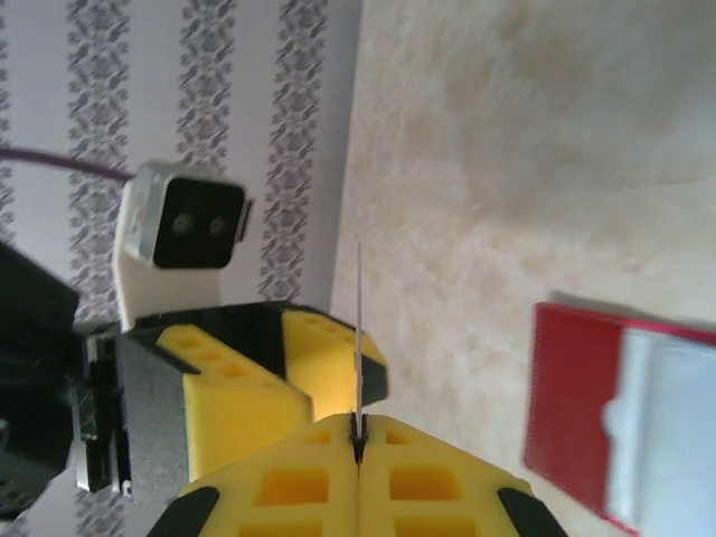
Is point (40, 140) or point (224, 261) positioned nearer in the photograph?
point (224, 261)

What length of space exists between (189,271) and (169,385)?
3.09 inches

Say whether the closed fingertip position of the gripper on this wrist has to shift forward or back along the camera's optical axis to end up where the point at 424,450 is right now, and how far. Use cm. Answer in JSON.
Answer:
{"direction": "back", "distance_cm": 1.9}

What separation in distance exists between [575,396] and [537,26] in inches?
9.24

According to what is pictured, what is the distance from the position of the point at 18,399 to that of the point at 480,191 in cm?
32.3

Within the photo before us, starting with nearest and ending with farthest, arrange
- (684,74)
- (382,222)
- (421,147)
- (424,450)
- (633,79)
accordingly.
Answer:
(424,450) < (684,74) < (633,79) < (421,147) < (382,222)

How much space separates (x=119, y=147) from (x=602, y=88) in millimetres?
595

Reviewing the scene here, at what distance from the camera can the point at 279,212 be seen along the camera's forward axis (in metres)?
0.698

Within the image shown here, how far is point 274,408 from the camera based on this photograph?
13.5 cm

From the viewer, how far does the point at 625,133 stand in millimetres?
224

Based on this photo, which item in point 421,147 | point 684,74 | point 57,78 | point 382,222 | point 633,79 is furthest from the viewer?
point 57,78

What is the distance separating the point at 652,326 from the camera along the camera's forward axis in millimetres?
204

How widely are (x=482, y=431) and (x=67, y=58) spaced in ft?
2.148

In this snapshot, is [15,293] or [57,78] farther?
[57,78]

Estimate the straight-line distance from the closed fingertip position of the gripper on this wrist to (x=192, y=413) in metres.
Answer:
0.062

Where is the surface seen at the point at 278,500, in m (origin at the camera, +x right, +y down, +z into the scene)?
(-0.013, 0.037, 0.072)

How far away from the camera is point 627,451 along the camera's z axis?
20.8cm

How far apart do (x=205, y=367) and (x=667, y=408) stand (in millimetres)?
193

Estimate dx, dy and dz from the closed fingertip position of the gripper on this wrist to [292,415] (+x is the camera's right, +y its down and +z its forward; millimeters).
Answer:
(-21, 9, 43)

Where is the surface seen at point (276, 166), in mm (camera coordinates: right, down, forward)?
(-126, -166, 681)

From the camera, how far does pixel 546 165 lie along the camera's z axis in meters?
0.275

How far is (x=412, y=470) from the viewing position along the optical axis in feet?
0.231

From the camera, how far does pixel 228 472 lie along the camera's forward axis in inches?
2.67

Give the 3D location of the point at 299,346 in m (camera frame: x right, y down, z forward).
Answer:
(-0.027, 0.034, 0.204)

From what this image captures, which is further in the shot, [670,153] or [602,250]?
[602,250]

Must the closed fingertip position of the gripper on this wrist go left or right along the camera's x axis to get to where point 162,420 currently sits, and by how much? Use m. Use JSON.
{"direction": "left", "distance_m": 0.062}

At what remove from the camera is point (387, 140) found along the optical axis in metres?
0.511
